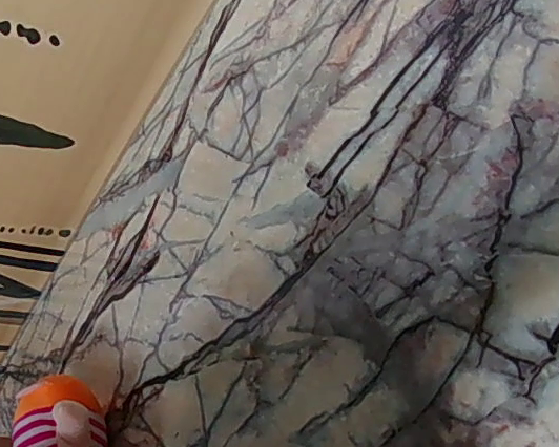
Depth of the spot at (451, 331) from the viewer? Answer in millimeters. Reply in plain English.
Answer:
From the viewpoint of this photo, the spot at (451, 331) is 284 mm away.
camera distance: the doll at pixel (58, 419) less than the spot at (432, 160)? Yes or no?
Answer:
no
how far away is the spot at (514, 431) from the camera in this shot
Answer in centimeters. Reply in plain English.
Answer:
The camera is separated from the spot at (514, 431) by 24.7 cm.
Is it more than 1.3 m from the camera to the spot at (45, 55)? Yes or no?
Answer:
no
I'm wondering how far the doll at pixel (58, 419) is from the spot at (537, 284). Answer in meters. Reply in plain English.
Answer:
Taking depth into account, the spot at (537, 284) and the doll at pixel (58, 419) are 0.341 m apart.
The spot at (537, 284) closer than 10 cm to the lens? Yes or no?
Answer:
no
